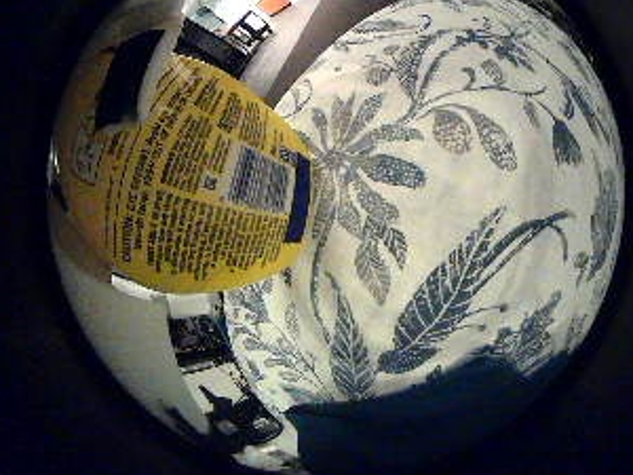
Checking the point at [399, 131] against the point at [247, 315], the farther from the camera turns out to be the point at [247, 315].
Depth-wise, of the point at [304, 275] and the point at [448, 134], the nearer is the point at [448, 134].
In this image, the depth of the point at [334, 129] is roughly 85 millimetres.
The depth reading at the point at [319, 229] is 101 millimetres.
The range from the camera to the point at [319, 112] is 90 millimetres.
